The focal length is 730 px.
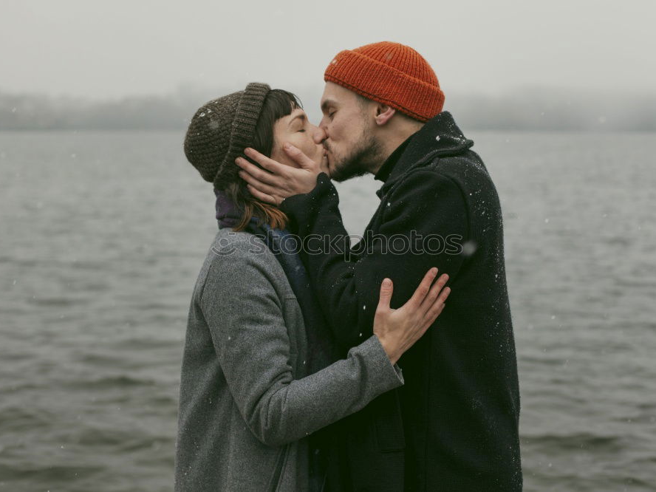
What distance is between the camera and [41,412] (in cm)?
897

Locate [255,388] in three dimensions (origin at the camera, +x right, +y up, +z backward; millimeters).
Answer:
(-253, -503, -2562)

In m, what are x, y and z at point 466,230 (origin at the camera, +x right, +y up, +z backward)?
(0.52, 0.06, -2.74)

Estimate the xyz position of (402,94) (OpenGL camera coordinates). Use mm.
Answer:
(329, 667, -3190)

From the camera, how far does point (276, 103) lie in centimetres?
305

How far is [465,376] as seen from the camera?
278 cm

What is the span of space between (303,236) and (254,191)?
271 millimetres

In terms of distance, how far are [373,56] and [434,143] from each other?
0.53 meters

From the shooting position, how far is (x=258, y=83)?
10.2ft

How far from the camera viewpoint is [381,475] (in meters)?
2.71

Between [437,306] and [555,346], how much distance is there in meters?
9.78

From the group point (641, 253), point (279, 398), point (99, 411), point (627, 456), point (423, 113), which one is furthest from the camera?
point (641, 253)

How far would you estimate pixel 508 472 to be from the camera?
2.84m

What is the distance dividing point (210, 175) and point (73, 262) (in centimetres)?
1931

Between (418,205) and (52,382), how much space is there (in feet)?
28.5

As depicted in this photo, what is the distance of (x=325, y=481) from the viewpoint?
291 cm

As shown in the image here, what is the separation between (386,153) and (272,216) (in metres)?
0.64

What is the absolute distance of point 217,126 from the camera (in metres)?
2.96

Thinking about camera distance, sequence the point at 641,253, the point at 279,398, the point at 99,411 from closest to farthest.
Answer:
1. the point at 279,398
2. the point at 99,411
3. the point at 641,253

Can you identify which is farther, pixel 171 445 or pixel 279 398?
pixel 171 445

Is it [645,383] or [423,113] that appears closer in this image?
[423,113]

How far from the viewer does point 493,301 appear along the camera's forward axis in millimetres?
2865

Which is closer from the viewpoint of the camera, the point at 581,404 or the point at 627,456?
the point at 627,456
